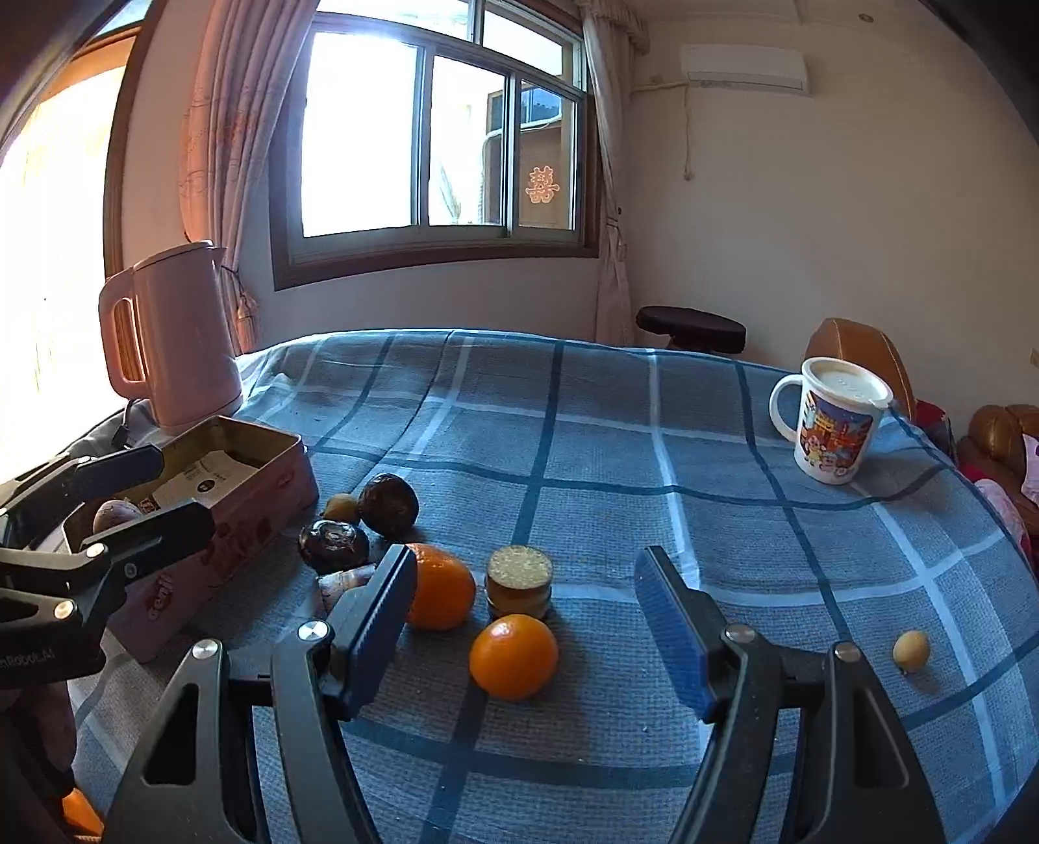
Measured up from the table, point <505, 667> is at 2.3cm.
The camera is 17.3cm above the table.
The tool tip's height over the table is 7.7cm.
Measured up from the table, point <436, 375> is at 2.6cm.
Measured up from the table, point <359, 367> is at 3.2cm.
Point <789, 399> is 4.9cm above the table.
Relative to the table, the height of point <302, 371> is 2.9cm.
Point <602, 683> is 0.0cm above the table.
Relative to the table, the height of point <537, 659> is 2.4cm.
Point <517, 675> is 2.1cm above the table.
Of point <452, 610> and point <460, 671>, point <452, 610> is higher.
